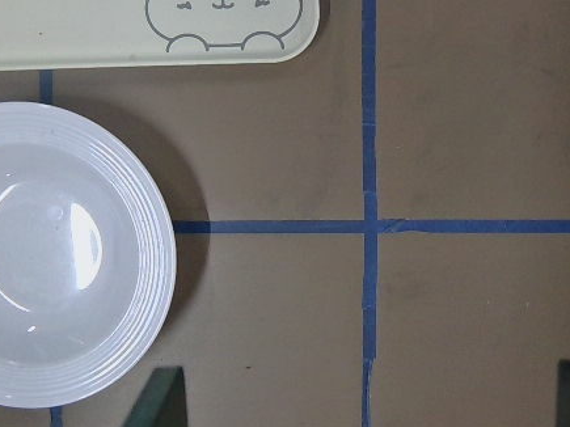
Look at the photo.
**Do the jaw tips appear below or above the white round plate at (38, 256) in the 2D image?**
below

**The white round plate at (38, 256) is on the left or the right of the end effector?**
left

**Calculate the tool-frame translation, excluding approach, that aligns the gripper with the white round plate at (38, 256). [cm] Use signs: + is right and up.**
-22.9, -4.5

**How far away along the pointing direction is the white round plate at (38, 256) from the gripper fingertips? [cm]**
29.9

